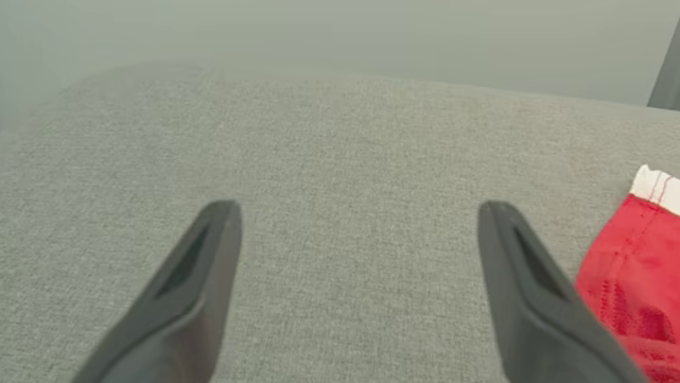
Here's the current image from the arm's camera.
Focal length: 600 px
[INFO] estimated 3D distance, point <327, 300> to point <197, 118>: 0.196m
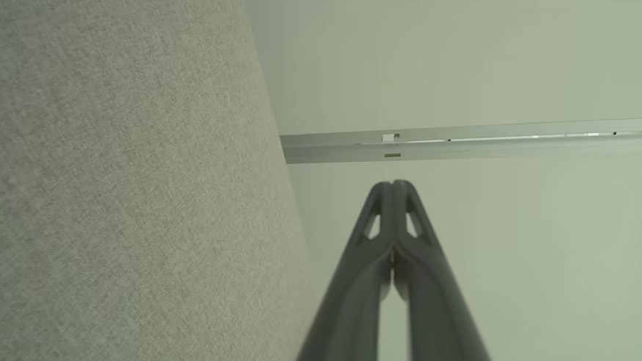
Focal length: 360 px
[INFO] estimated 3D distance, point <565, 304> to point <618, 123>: 0.456m
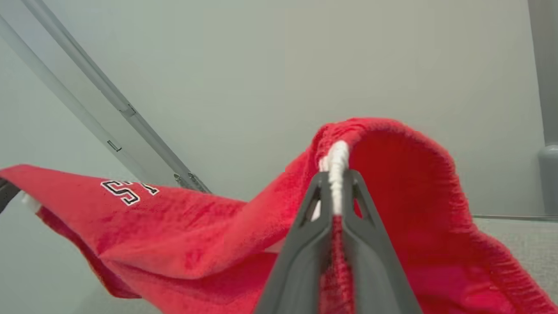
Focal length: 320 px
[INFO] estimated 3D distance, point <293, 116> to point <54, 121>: 0.610m
